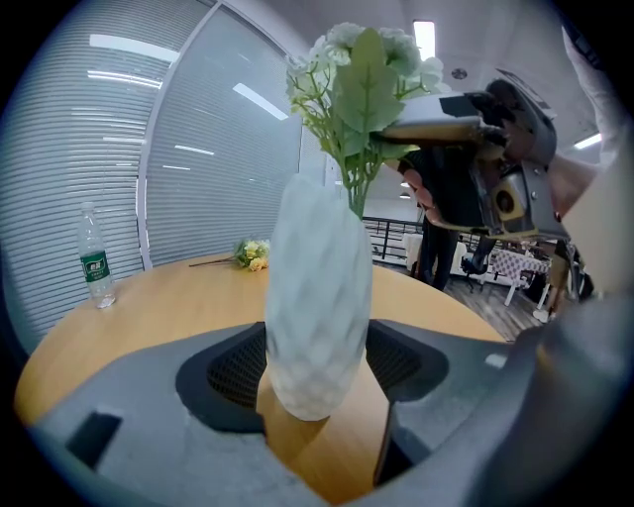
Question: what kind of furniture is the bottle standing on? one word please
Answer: table

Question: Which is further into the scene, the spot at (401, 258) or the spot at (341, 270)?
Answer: the spot at (401, 258)

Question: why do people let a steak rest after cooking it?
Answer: resting helps the meat hold on to its juices when you cut it.

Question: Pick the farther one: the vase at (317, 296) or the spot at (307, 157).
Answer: the spot at (307, 157)

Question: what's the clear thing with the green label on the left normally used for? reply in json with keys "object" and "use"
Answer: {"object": "plastic bottle", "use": "holding water or another drink"}

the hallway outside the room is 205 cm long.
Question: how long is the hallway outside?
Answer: 205 cm

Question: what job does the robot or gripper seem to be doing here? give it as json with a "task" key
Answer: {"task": "arranging flowers in a vase"}

